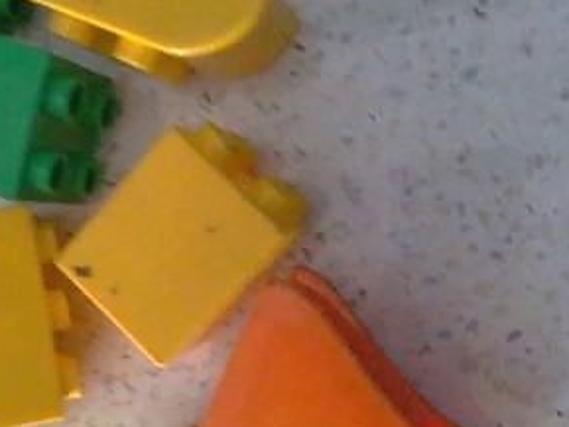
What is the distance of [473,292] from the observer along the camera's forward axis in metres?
0.174

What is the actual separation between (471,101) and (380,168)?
0.024m

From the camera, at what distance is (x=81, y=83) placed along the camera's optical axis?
0.168m

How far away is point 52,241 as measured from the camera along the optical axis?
0.173 m

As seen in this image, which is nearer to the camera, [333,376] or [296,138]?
[333,376]

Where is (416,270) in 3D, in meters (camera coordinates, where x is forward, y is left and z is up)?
(0.176, -0.030, -0.013)

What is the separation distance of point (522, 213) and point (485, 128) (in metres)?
0.020

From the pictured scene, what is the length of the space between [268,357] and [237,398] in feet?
0.035

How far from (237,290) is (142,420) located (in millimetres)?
57

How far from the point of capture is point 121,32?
0.158 m

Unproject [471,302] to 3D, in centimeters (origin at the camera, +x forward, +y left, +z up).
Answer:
(17.4, -4.2, -2.0)

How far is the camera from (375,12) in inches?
7.05

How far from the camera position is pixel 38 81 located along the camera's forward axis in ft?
0.531

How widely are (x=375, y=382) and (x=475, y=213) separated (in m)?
0.048

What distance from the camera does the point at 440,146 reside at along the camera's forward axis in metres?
0.176

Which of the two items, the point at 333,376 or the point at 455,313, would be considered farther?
the point at 455,313

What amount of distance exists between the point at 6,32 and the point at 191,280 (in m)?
0.085

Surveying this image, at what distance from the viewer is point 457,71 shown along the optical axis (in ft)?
0.574

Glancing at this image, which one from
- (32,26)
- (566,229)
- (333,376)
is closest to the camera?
(333,376)

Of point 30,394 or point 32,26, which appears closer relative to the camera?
point 30,394

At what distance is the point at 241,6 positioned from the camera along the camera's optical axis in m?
0.153

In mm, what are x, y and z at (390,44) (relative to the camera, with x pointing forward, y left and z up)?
(178, -24, 37)

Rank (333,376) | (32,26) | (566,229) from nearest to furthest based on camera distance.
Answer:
1. (333,376)
2. (566,229)
3. (32,26)
